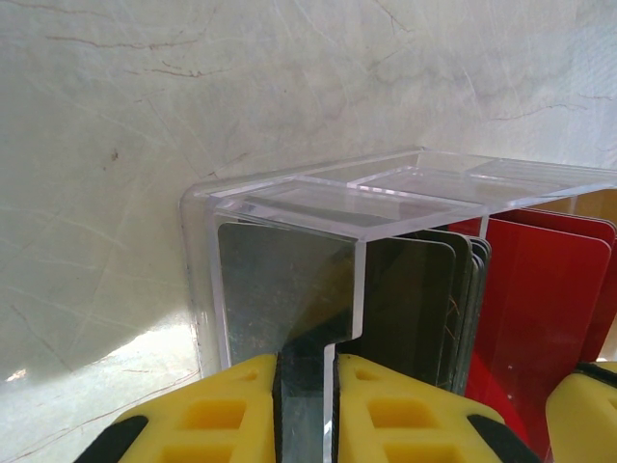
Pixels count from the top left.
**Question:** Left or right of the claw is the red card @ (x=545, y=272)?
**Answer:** right

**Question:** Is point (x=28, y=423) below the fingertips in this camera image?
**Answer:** yes

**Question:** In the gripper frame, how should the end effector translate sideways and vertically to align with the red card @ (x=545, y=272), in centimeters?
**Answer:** 6.1 centimeters right / 2.1 centimeters up

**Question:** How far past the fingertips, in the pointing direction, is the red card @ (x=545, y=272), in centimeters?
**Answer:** around 1.4 centimeters

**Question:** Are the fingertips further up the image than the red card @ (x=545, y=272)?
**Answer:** no

